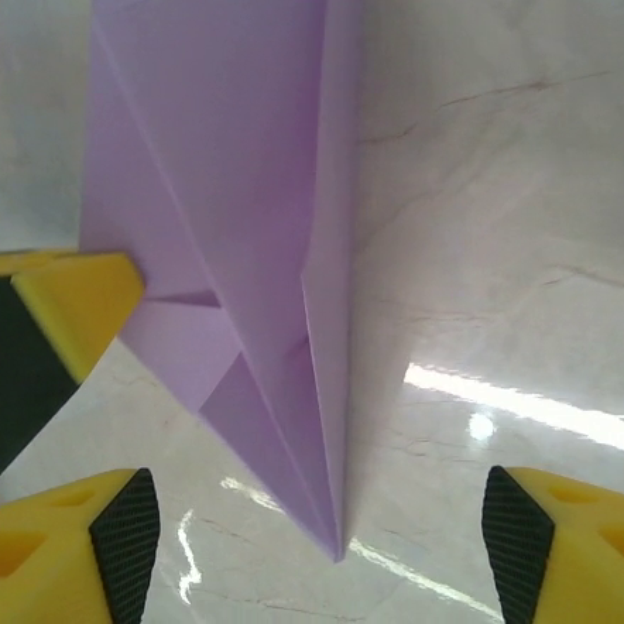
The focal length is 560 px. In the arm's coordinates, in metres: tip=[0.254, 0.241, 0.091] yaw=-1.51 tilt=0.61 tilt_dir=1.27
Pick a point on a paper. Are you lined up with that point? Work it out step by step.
Paper: pixel (225, 79)
Where the gripper would land if lowered vertically: (474, 346)
Offset right in the image ≈ -0.076 m
Offset up in the image ≈ 0.076 m
Image right, in the arm's axes = (cos(yaw), sin(yaw)) = (cos(-1.51), sin(-1.51)) = (0.061, -0.998)
Image up, in the arm's axes = (-sin(yaw), cos(yaw)) = (0.998, 0.061)
Move = offset right * image right + offset up * image up = -0.076 * (0.061, -0.998) + 0.076 * (0.998, 0.061) = (0.071, 0.080) m
Target = tip + move = (0.254, 0.241) + (0.071, 0.080) = (0.325, 0.321) m
Distance to move = sqrt(0.071^2 + 0.080^2) = 0.107 m
Lined up (within 0.02 m)? 0.107 >= 0.02, so no
